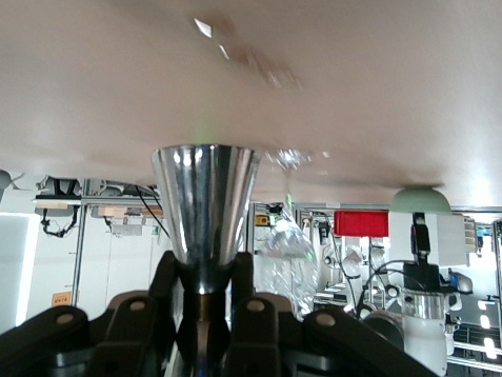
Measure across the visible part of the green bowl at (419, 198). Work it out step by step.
Physical span: about 11.5 cm
Opposite edges: (393, 198), (447, 200)
Span in pixels = sqrt((447 - 393)^2 + (200 - 198)^2) = 54 px
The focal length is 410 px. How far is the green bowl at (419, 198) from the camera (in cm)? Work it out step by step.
Depth = focal length * physical span / span in pixels = 410 * 11.5 / 54 = 87.3 cm
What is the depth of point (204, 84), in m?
0.271
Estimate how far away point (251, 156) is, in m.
0.139
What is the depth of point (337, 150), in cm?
49.4
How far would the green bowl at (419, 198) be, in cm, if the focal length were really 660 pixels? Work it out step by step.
Depth = focal length * physical span / span in pixels = 660 * 11.5 / 54 = 140.6 cm
